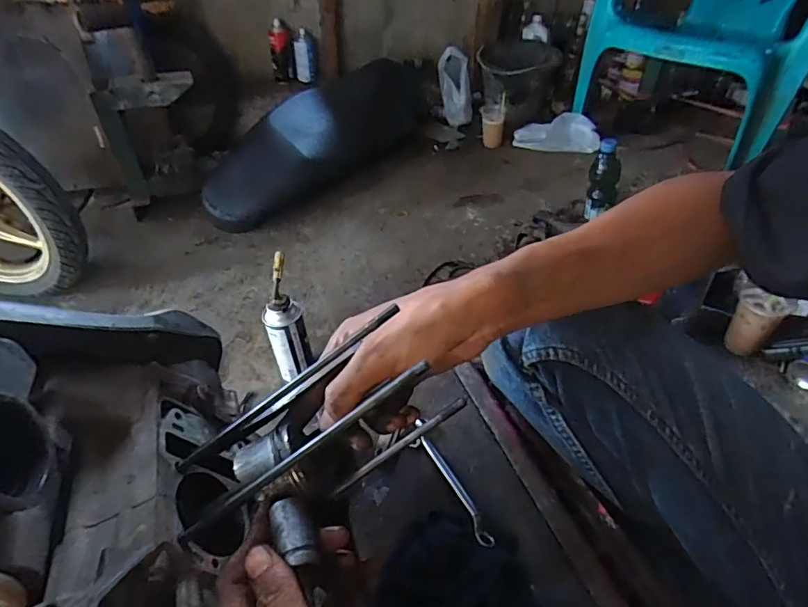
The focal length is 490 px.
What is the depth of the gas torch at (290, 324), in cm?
87.4
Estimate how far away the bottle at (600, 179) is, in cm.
110.4
